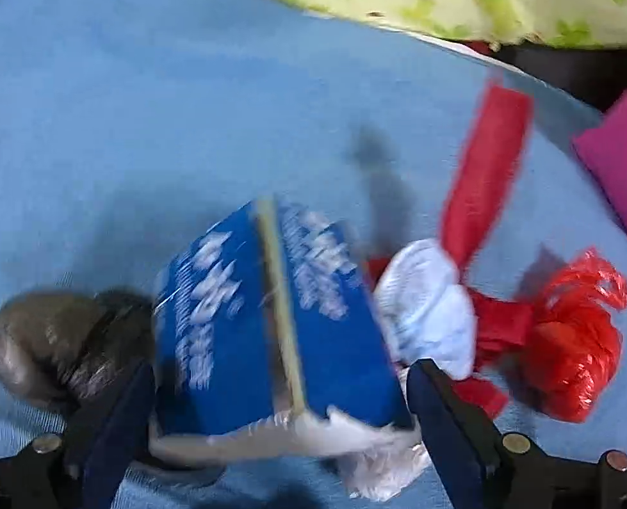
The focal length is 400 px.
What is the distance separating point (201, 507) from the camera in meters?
0.126

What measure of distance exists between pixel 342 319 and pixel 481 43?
64.0 centimetres

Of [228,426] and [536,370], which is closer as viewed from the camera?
[228,426]

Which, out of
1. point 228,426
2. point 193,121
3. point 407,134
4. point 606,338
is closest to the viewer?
point 228,426

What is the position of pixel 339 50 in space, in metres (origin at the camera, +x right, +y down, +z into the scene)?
(0.029, -0.202, 0.352)

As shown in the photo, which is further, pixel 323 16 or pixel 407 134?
pixel 323 16

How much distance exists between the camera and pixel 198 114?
0.253 m

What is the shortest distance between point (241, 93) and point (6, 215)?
0.188 m

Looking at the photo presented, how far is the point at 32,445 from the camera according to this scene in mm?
60

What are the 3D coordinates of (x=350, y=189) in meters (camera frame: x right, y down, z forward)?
(0.023, -0.040, 0.237)

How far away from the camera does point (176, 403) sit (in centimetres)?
10.1

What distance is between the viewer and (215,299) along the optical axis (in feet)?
0.382

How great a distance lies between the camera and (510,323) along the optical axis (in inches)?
6.37

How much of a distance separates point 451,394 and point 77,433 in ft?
0.289

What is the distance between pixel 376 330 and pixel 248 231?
0.052 metres

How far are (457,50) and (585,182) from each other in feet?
0.888

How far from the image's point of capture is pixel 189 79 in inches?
10.85

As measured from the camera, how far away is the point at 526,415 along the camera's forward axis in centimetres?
17.0

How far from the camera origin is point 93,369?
11.5cm

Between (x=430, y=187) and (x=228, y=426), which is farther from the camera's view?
(x=430, y=187)

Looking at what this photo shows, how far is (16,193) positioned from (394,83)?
1.033 feet

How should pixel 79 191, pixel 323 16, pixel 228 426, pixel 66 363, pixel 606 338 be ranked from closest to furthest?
1. pixel 228 426
2. pixel 66 363
3. pixel 606 338
4. pixel 79 191
5. pixel 323 16

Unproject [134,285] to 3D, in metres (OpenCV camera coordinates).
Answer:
(-0.085, 0.015, 0.174)
